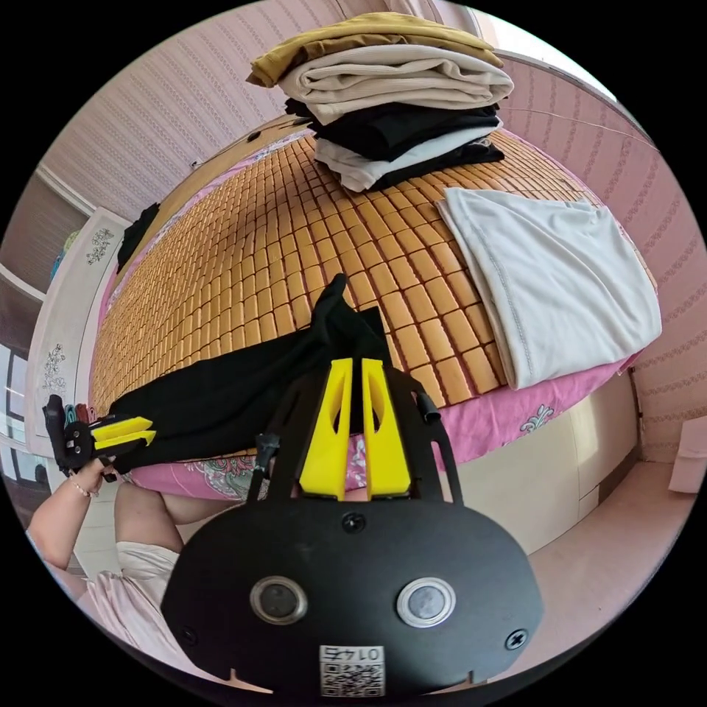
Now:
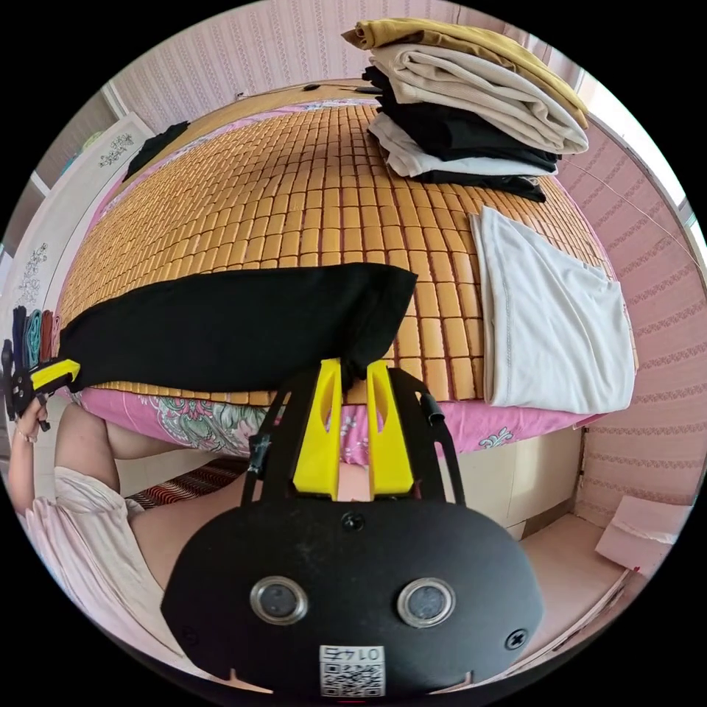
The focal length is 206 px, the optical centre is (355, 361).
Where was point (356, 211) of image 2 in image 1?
[328, 242]
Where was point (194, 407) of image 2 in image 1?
[235, 464]
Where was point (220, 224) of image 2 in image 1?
[215, 293]
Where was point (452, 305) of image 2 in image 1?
[447, 300]
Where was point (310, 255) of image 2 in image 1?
[299, 298]
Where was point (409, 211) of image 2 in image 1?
[377, 223]
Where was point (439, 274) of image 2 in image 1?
[424, 273]
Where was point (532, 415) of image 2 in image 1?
[567, 383]
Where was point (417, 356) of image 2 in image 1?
[427, 362]
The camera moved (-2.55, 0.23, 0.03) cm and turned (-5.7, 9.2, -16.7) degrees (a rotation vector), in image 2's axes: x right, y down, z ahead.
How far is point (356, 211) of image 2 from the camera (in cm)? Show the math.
Match in image 1: (328, 242)
Lens distortion: too large to triangulate
Depth by eye ≈ 24.5 cm
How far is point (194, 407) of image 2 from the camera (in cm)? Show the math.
Match in image 1: (235, 464)
Lens distortion: too large to triangulate
Depth by eye ≈ 21.0 cm
